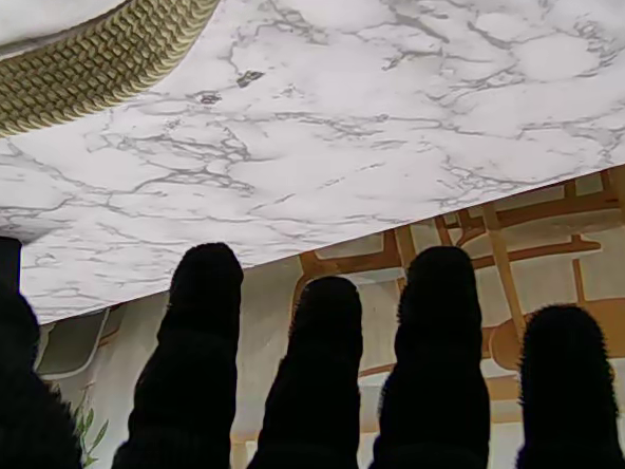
Depth to the belt at column 42, row 75, please. In meters, please.
0.218

How far back from the lens is pixel column 484, row 47? In meters, please.
0.252

Of pixel column 93, row 357 and pixel column 213, row 236, which has the smaller depth?
pixel column 213, row 236

camera to pixel column 488, row 49 distance pls
In meters, please.
0.254

What distance is pixel column 155, row 71 from the camera at? In meters, please.
0.219

Could you estimate how far pixel column 261, row 158 is from the camera? In meters, please.
0.340

